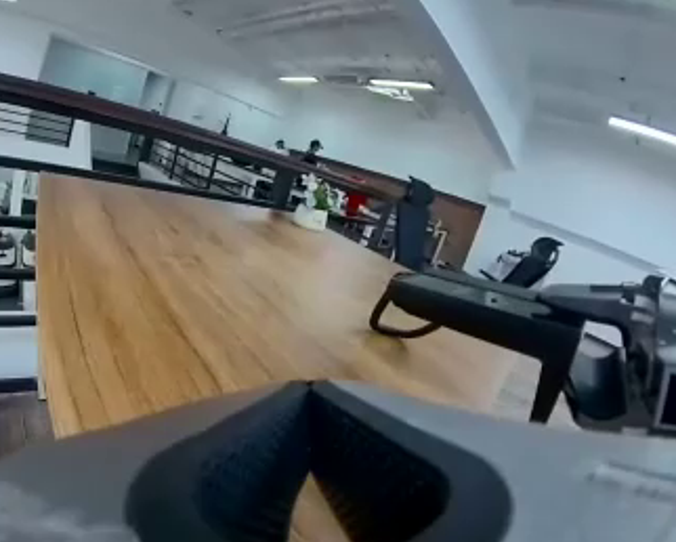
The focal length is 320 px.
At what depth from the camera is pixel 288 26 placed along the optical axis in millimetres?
4283

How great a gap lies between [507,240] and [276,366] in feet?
17.603

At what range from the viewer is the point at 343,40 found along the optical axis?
14.704 ft

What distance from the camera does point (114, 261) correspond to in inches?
15.06

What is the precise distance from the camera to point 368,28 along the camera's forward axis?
390.7cm

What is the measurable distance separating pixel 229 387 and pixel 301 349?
0.124m

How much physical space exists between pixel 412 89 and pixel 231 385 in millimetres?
5438

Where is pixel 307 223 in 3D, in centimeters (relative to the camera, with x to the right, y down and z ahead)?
(-10.6, -16.6, 111.0)

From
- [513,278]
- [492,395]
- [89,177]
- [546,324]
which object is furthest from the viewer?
[513,278]

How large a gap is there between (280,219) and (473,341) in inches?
29.29

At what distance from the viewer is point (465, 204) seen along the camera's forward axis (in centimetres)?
520.6

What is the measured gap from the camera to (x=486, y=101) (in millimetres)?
2697

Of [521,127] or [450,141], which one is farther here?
[450,141]

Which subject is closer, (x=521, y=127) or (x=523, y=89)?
(x=523, y=89)

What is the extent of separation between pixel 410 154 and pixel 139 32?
564.1 centimetres

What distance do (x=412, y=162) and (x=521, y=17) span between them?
305.3 centimetres

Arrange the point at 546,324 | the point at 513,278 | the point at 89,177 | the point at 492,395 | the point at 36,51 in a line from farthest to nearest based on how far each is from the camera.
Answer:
the point at 36,51 → the point at 513,278 → the point at 89,177 → the point at 492,395 → the point at 546,324

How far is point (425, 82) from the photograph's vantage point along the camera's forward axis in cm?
420.5

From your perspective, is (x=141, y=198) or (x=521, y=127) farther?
(x=521, y=127)

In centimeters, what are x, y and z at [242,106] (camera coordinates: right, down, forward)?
(-185.5, -325.2, 552.6)

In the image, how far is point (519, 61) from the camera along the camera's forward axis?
10.037 feet

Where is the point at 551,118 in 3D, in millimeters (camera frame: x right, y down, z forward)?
(3421, -2233, 4219)

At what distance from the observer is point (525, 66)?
3276 millimetres
